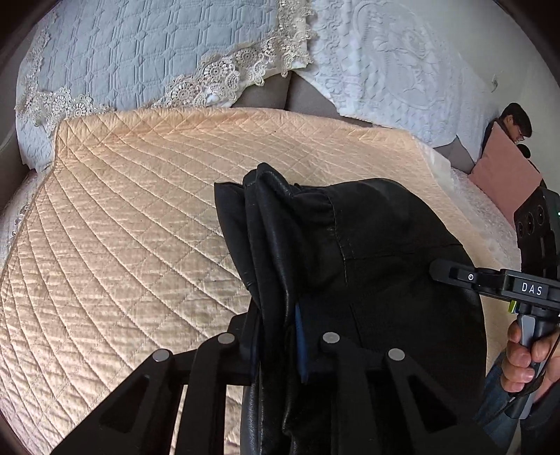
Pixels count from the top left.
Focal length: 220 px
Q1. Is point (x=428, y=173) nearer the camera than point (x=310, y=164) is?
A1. nope

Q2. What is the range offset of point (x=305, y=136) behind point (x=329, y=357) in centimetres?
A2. Point (x=305, y=136) is more remote from the camera than point (x=329, y=357) by 32.9 centimeters.

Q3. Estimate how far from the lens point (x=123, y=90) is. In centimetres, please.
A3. As far as I can tell, point (x=123, y=90) is 24.3 centimeters from the camera.

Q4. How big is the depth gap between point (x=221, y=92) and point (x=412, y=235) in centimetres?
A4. Point (x=221, y=92) is farther from the camera than point (x=412, y=235) by 15.5 centimeters.

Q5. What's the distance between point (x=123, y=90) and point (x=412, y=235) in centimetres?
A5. The distance of point (x=123, y=90) from point (x=412, y=235) is about 48.3 centimeters.

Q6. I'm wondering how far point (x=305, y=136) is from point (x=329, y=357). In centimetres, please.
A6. Point (x=329, y=357) and point (x=305, y=136) sit about 41.5 centimeters from each other.

